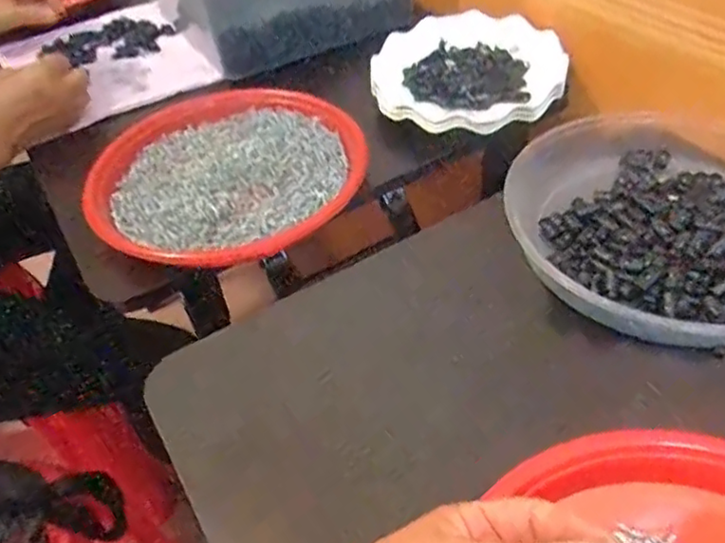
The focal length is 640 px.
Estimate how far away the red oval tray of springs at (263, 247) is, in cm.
57.2
